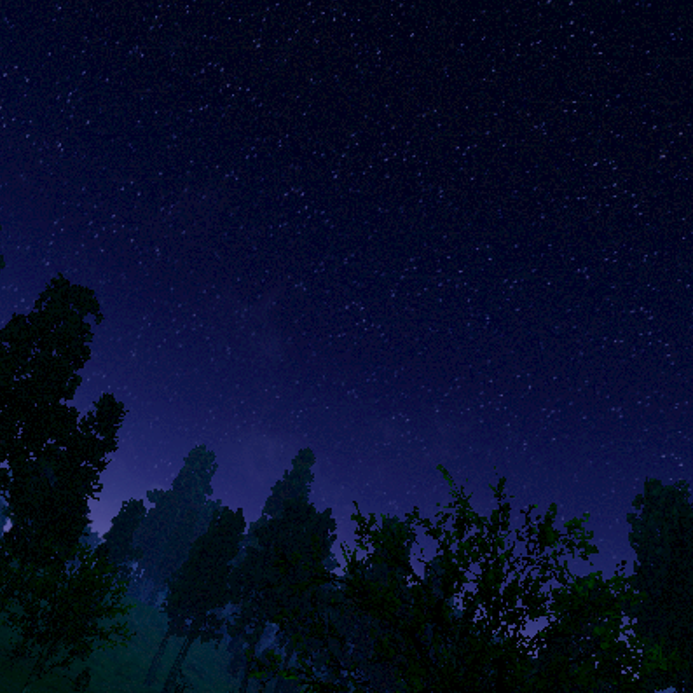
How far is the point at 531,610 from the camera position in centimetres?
2001

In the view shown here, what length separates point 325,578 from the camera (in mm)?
18977

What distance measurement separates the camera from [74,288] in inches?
2848

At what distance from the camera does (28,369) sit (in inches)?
2506
